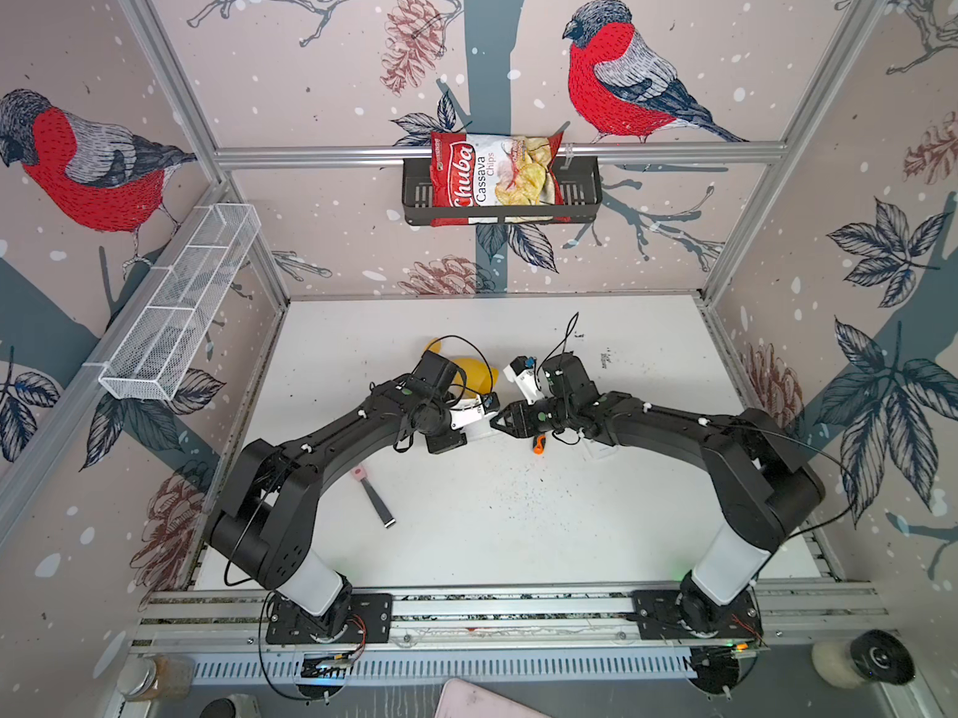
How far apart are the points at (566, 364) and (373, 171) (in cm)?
62.7
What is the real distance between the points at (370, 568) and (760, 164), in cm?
115.9
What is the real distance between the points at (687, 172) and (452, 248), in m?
0.579
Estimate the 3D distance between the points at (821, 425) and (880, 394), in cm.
15.6
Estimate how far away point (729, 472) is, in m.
0.473
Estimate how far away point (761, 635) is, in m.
0.722
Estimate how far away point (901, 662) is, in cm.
61.3
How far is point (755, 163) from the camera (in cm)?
98.3
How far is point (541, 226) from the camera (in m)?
1.132
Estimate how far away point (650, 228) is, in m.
1.130
